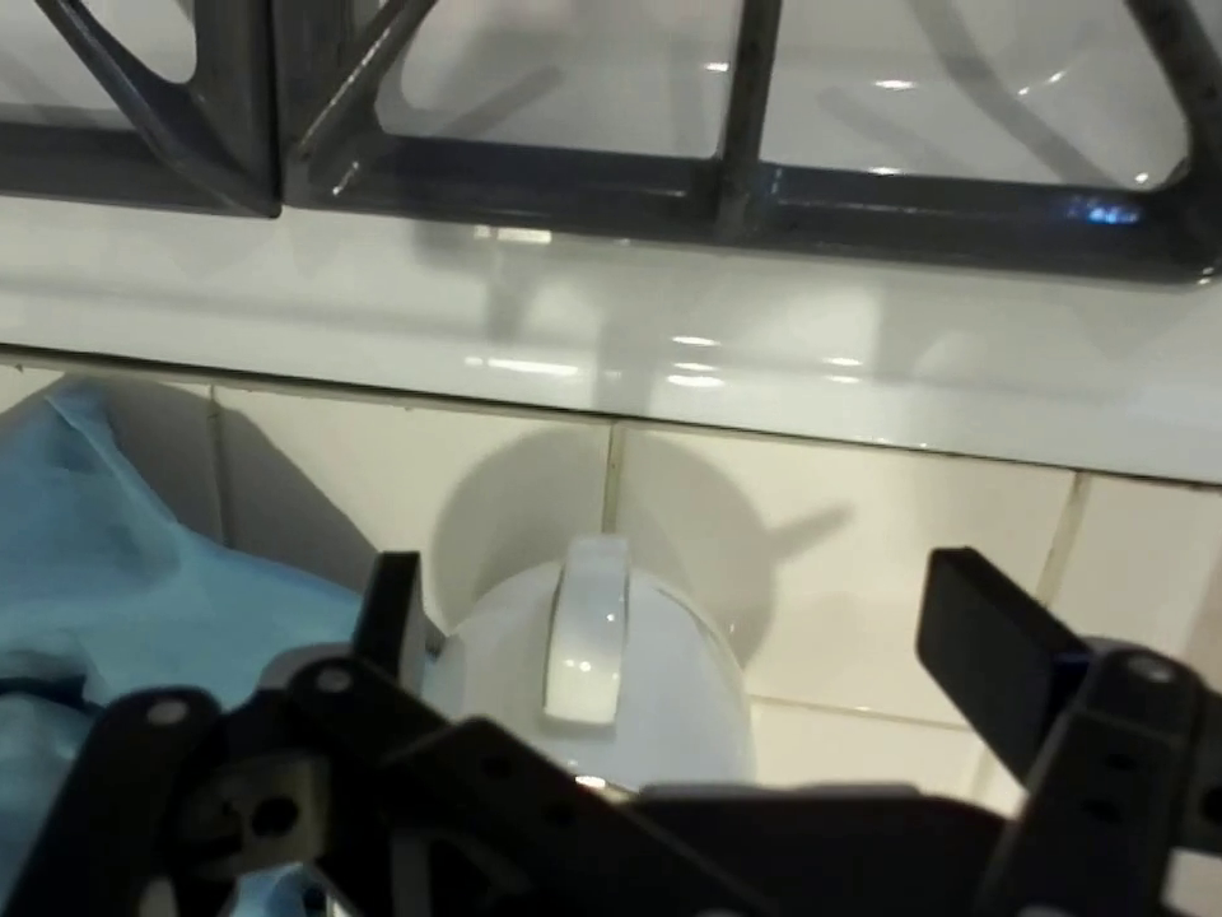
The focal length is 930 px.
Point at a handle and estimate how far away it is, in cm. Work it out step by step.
Position in the image: (588, 637)
Edge pixels: (576, 722), (601, 536)
Size in the image = sqrt((601 - 576)^2 + (722 - 536)^2) = 188 px
Real size ≈ 3.4 cm
Depth = focal length * real size / size in the image = 930 * 3.4 / 188 = 16.8 cm
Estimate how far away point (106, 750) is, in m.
0.100
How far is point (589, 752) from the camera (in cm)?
16.3
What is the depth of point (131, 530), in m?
0.233
